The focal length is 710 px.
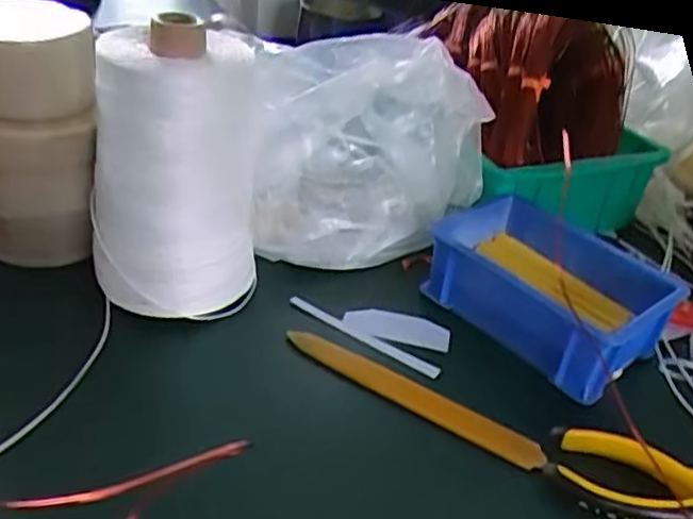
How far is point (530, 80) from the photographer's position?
54.8cm

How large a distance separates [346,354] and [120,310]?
0.144 m

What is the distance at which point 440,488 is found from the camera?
1.388 feet

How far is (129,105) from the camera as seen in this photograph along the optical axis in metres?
0.397

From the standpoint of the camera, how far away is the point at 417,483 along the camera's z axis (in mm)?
431

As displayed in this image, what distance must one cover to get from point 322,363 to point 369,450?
0.213 feet

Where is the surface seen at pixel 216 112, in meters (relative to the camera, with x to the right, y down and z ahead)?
(-0.075, -0.085, 0.410)

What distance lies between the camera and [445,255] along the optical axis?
47.7 centimetres

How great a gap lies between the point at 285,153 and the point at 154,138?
0.336 ft

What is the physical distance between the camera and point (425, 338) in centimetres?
45.8

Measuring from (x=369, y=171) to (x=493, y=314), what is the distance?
13.4cm

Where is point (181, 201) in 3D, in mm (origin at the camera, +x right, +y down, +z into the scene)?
(-96, -34, 413)

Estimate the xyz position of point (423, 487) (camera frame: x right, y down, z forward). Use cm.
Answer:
(4.7, 13.9, 43.1)

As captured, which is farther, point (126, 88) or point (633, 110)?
point (633, 110)

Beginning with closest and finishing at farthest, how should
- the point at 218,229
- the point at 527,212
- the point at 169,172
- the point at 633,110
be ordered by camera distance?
the point at 169,172, the point at 218,229, the point at 527,212, the point at 633,110

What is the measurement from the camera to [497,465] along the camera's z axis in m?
0.395

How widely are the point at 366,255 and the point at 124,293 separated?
165mm

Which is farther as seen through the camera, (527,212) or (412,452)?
(527,212)

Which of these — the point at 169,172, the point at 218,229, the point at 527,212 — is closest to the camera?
the point at 169,172

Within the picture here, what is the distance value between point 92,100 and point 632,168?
0.411 m

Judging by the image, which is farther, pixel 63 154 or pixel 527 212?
pixel 527 212

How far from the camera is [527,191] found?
53.4 cm

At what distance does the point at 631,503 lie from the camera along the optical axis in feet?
1.155
